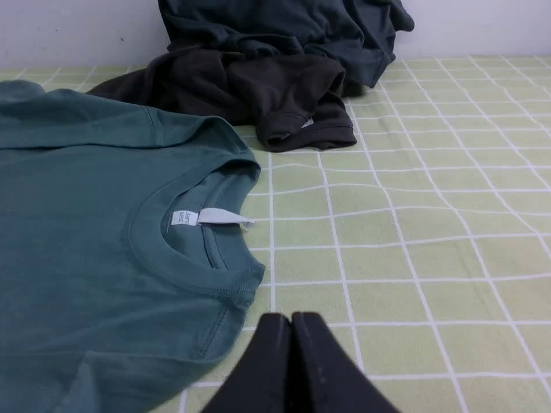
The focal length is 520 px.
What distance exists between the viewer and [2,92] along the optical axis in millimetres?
511

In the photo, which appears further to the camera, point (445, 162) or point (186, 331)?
point (445, 162)

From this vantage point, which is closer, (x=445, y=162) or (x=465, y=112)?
(x=445, y=162)

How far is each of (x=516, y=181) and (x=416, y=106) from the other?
0.591 feet

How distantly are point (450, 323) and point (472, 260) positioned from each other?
67 millimetres

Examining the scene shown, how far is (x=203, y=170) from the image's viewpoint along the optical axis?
45.4 cm

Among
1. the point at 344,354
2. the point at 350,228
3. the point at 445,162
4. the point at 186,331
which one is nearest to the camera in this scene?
the point at 344,354

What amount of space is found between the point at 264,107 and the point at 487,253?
26.2cm

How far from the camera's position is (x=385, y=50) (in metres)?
0.66

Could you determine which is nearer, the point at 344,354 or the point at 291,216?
the point at 344,354

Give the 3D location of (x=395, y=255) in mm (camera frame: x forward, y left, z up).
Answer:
(371, -86, -35)

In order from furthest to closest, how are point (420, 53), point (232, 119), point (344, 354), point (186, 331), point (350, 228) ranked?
point (420, 53) → point (232, 119) → point (350, 228) → point (186, 331) → point (344, 354)

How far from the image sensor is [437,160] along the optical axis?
492 millimetres

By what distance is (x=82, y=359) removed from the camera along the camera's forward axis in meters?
0.29

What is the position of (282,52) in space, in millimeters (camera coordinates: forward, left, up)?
(579, -7, 170)

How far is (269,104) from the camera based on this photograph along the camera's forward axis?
0.53 meters

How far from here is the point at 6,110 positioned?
490 millimetres

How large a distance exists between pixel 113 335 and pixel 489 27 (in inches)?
25.88

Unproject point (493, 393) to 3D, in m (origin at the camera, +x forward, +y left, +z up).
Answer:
(0.272, -0.114, -0.098)

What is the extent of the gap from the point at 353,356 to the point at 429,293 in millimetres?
76

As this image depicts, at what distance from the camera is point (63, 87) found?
67.4cm

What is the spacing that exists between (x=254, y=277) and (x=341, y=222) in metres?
0.10

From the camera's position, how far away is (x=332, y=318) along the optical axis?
321mm
